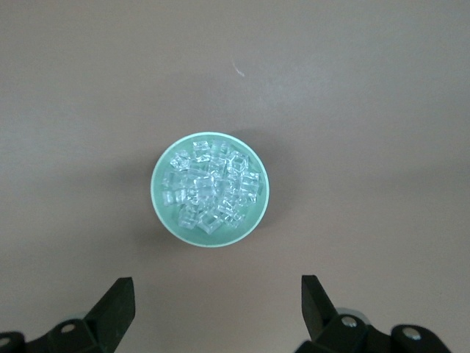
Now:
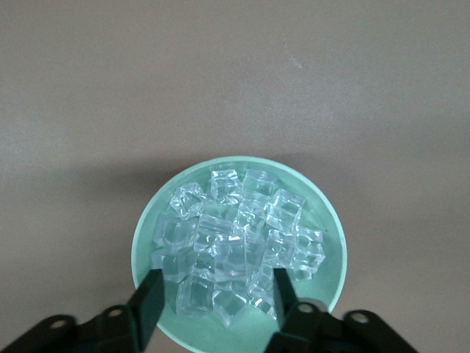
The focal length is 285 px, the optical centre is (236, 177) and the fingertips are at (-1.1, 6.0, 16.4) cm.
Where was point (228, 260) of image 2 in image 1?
[204, 191]
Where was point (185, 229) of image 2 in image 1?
[180, 177]
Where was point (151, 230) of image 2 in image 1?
[160, 178]
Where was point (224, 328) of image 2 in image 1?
[206, 233]
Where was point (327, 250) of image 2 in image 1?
[261, 184]
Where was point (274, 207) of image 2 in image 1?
[231, 161]
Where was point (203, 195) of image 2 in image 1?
[189, 156]
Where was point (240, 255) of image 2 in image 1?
[209, 187]
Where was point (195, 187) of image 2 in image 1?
[184, 152]
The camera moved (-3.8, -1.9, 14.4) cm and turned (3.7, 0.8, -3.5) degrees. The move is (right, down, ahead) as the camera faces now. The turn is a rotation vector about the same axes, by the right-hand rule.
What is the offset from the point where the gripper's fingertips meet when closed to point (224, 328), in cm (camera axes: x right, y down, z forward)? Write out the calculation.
Same point in image 1: (206, 233)
Lens distortion: small
With the camera's turn undone = (206, 233) rotated by (-3.7, -0.8, 3.5) degrees = (198, 250)
Parallax in y = 250 − 328 = -78 px
Pixels from centre = 250 − 177 = 73 px
Depth = (focal length × move down − pixels from centre × move ahead) ÷ parallax = (285 × (-1.9) − 73 × 14.4) ÷ (-78) = (-541.5 − 1051.2) ÷ (-78) = -1592.7 ÷ (-78) = 20.4 cm
Right of the camera = (x − centre x) × depth ÷ focal length = (224 − 236) × 20.4 ÷ 285 = -0.9 cm
Down from the camera = (y − centre y) × depth ÷ focal length = (328 − 177) × 20.4 ÷ 285 = 10.8 cm
From the fingertips = (right, down, depth) − fingertips = (-0.9, 10.8, 20.4) − (-1.1, 6.0, 16.4) = (0.2, 4.8, 4.0) cm
Between the fingers? no
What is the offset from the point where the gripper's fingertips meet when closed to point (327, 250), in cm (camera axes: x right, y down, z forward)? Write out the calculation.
Same point in image 1: (261, 184)
Lens distortion: small
With the camera's turn undone = (261, 184) rotated by (-3.7, -0.8, 3.5) degrees = (256, 204)
Parallax in x = 256 − 327 = -71 px
Pixels from centre = 256 − 236 = 20 px
Depth = (focal length × move right − pixels from centre × move ahead) ÷ parallax = (285 × (-3.8) − 20 × 14.4) ÷ (-71) = (-1083 − 288) ÷ (-71) = -1371 ÷ (-71) = 19.3 cm
Right of the camera = (x − centre x) × depth ÷ focal length = (327 − 236) × 19.3 ÷ 285 = 6.2 cm
Down from the camera = (y − centre y) × depth ÷ focal length = (250 − 177) × 19.3 ÷ 285 = 4.9 cm
From the fingertips = (right, down, depth) − fingertips = (6.2, 4.9, 19.3) − (-1.1, 6.0, 16.4) = (7.3, -1.1, 2.9) cm
Between the fingers? no
